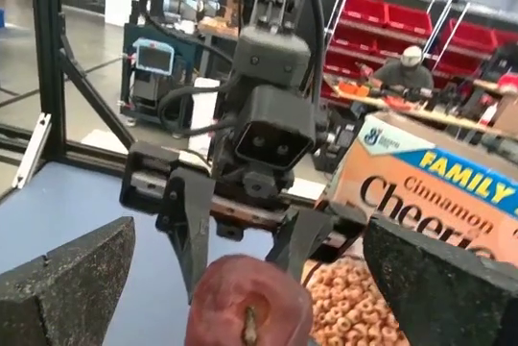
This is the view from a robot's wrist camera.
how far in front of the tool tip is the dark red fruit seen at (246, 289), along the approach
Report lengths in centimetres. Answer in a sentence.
The remaining forward travel before the fingers are even with the dark red fruit seen at (246, 289) is 1.4 cm.
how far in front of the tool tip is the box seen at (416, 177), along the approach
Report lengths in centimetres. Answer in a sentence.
The remaining forward travel before the fingers are even with the box seen at (416, 177) is 17.0 cm.
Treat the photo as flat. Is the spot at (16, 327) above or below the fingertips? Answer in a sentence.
In the photo, the spot at (16, 327) is below the fingertips.
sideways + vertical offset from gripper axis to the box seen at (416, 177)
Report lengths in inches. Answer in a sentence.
In the gripper's frame, pointing the fingers straight at the box seen at (416, 177) calls for a shift of 6.9 in right and 1.8 in down.
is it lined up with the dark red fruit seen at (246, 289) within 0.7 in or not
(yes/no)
no
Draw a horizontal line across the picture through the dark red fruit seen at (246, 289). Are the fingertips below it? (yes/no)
No.
